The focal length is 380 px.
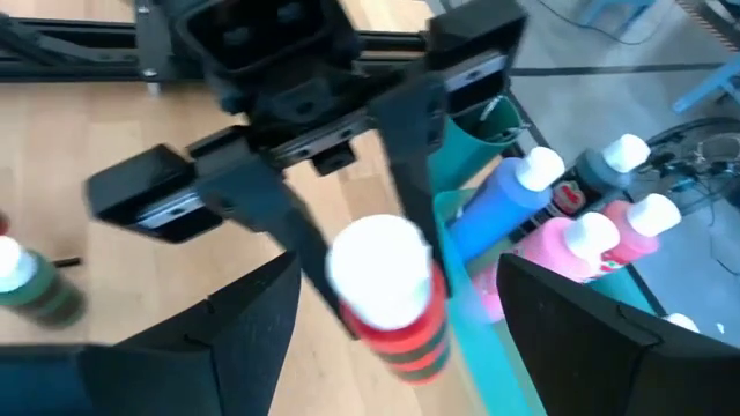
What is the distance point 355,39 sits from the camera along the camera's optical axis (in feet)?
0.471

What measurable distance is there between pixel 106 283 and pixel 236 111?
24.4 cm

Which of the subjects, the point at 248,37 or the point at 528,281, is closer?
the point at 528,281

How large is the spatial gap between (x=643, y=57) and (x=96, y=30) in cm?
356.0

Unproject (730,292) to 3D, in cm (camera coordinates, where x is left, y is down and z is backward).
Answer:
(-166.5, 40.2, -171.2)

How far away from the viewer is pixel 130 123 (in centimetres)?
38.6

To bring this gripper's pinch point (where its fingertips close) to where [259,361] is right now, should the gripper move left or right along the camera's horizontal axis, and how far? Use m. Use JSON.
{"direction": "left", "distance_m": 0.033}

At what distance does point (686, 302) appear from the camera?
1.610 meters

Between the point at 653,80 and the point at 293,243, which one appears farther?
the point at 653,80

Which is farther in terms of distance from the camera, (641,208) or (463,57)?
(641,208)

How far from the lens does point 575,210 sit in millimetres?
366

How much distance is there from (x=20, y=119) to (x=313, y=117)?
376mm

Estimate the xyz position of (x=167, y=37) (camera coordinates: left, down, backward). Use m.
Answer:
(0.230, -0.193, -0.426)

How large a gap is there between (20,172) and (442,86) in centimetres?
38.7

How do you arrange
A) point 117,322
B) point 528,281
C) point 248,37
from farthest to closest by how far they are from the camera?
point 117,322, point 248,37, point 528,281

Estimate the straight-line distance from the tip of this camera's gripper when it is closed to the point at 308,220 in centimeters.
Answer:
5.0

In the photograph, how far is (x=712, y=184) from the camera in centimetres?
143.7

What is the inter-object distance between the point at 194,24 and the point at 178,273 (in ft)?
0.874

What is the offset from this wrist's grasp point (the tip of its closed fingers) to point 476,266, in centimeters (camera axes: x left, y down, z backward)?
(-10.8, 4.8, -29.9)

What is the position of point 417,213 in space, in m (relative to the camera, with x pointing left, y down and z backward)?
(-0.018, 0.003, -0.139)

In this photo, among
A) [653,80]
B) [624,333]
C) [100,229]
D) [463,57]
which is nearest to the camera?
[624,333]

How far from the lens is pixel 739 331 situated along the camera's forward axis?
5.275 ft

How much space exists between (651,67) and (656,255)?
1.859m

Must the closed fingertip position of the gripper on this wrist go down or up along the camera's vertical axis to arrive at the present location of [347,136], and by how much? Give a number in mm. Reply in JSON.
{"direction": "up", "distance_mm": 49}

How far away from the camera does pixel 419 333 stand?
110 mm

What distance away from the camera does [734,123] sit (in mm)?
1484

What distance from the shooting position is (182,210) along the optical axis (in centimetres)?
16.4
